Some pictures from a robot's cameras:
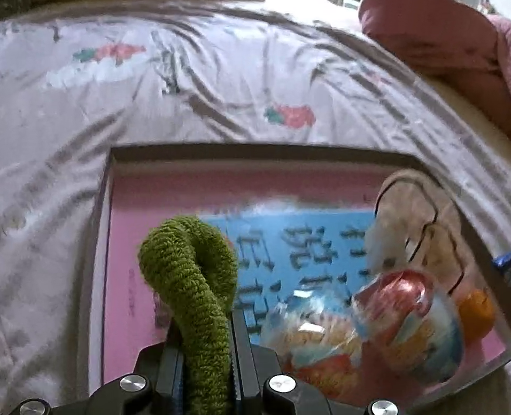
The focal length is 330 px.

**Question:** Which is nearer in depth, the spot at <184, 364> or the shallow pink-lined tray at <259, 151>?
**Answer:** The nearer one is the spot at <184, 364>.

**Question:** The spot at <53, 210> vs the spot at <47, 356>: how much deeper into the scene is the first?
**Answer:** Roughly 7.4 centimetres farther from the camera.

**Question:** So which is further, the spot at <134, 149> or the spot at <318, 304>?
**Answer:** The spot at <134, 149> is further away.

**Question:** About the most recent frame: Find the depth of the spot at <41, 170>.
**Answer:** I'd estimate 23.7 centimetres.

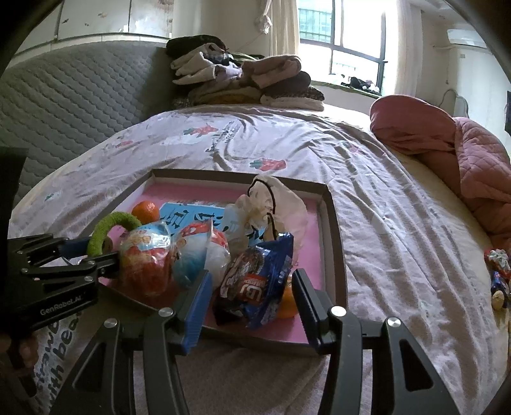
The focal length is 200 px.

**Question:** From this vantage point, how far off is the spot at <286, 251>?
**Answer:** About 12.9 centimetres.

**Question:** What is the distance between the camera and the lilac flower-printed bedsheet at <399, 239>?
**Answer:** Maybe 22.0 centimetres.

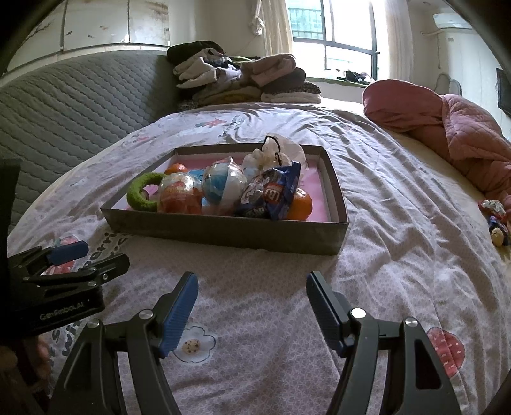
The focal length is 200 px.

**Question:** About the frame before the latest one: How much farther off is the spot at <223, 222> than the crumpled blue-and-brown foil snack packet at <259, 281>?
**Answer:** 8.2 centimetres, approximately.

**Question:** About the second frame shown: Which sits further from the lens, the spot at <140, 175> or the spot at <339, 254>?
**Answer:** The spot at <140, 175>, it's more distant.

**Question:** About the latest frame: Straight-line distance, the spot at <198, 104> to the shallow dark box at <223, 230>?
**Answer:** Estimated: 131.7 centimetres.

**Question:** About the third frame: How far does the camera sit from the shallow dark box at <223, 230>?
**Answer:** Maybe 17.9 centimetres.

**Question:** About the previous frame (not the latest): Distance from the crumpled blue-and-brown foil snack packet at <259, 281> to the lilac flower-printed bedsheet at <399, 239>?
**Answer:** About 22.7 centimetres, straight-line.

